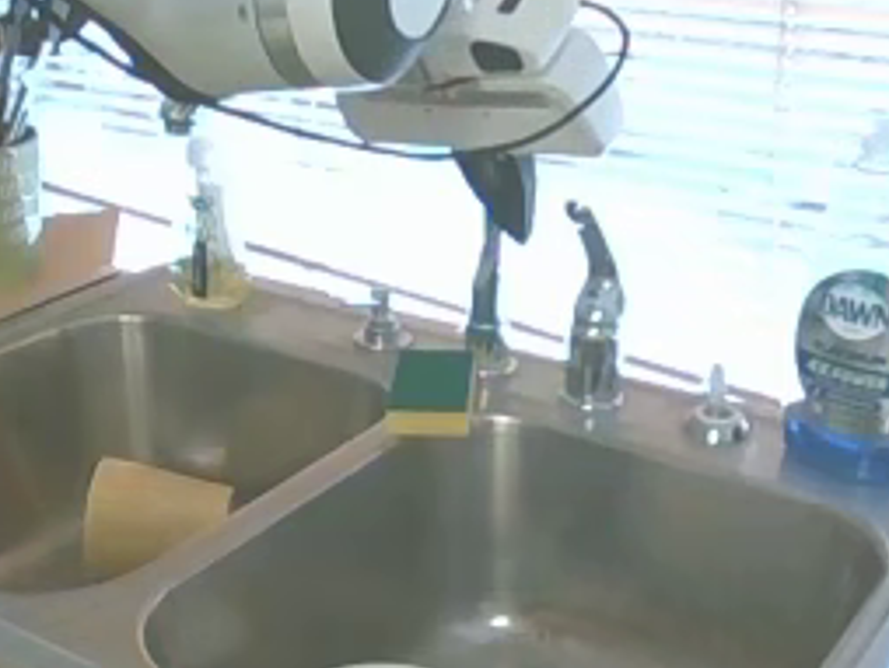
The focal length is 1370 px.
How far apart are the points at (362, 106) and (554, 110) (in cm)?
15.1
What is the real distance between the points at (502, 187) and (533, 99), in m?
0.101
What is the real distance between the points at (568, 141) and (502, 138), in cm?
4.9
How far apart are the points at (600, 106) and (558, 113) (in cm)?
2.6
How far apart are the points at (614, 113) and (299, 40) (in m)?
0.227
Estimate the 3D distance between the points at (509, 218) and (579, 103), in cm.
15.3
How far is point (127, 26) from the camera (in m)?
0.730
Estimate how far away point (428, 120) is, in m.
0.897
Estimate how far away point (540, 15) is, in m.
0.798
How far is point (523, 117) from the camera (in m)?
0.849
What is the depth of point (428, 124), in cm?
89.9
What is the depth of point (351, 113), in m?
0.930
